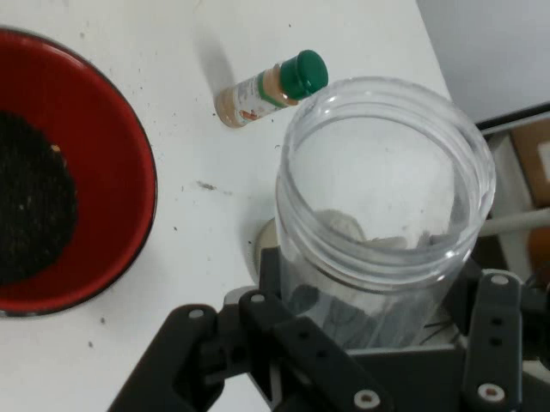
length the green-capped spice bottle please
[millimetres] Around 105 millimetres long.
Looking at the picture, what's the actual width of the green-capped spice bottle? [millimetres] I'd say 33 millimetres.
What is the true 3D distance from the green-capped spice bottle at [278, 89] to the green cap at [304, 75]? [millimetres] I'd say 28 millimetres.
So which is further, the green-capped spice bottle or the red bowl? Looks like the green-capped spice bottle.
